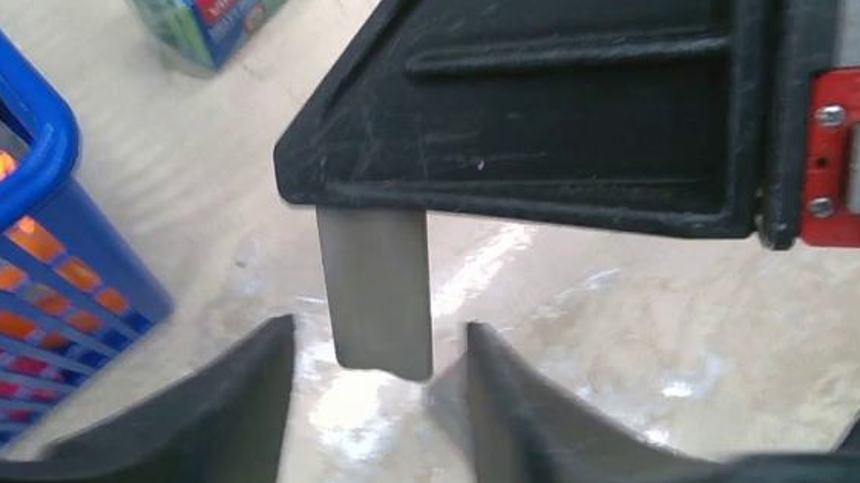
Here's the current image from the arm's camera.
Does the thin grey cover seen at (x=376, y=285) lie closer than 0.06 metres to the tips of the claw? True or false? True.
